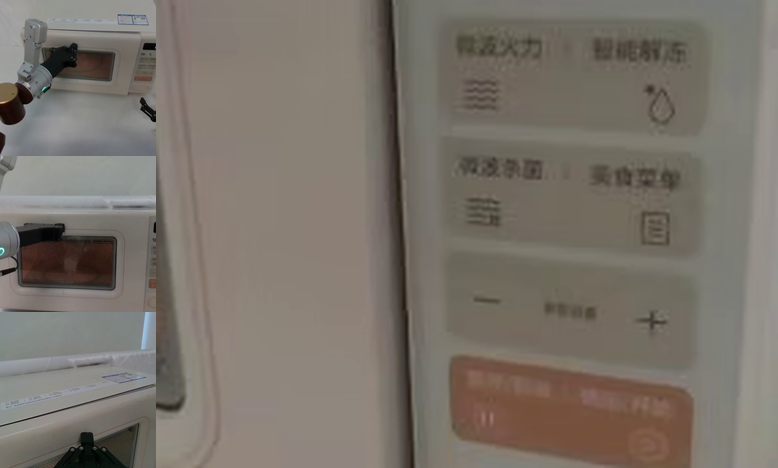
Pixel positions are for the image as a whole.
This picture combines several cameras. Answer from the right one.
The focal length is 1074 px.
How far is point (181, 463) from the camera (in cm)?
30.9
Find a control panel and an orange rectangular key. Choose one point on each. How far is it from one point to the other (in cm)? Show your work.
Control panel: at (575, 159), depth ~ 22.6 cm
Orange rectangular key: at (575, 417), depth ~ 24.8 cm
Gap across the image ~ 5.7 cm
Depth gap = 24.8 - 22.6 = 2.2 cm
Straight-line distance = sqrt(gap across the image**2 + depth gap**2) = sqrt(5.7**2 + 2.2**2) = 6.1 cm
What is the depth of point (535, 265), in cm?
23.9
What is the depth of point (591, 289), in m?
0.235
